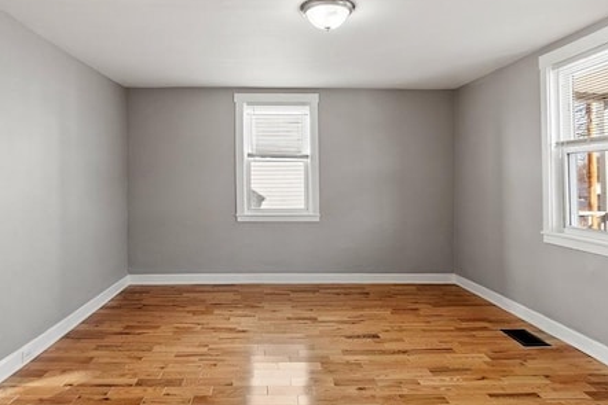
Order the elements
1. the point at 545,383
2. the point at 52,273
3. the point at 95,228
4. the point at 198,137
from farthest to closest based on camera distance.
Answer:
the point at 198,137 → the point at 95,228 → the point at 52,273 → the point at 545,383

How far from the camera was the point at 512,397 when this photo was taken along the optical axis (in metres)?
3.00

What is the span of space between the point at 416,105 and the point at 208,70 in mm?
2615

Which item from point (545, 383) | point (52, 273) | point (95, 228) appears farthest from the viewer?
point (95, 228)

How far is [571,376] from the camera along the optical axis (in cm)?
329

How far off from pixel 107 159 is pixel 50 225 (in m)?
1.50

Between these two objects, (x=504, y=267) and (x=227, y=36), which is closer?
(x=227, y=36)

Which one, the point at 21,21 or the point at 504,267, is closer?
the point at 21,21

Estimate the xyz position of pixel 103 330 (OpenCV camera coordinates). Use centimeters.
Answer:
(-172, 109, 421)

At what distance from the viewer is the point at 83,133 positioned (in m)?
4.52

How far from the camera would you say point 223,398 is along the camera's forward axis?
9.64 feet

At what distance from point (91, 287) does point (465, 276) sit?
410cm

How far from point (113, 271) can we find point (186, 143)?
1685 millimetres

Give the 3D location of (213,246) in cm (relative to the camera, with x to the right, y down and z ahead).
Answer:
(-109, 53, 595)

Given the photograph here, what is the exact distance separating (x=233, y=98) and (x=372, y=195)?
206cm

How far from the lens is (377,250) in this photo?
20.0ft

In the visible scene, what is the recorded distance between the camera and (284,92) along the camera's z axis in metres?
5.88

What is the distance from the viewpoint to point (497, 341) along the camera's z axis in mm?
3990

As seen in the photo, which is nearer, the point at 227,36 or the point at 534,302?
the point at 227,36

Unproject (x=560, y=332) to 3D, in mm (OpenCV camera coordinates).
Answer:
(2025, 1029, 4026)

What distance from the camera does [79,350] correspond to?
12.2ft

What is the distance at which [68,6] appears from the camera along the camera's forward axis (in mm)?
3043

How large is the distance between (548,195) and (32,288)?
4.12m
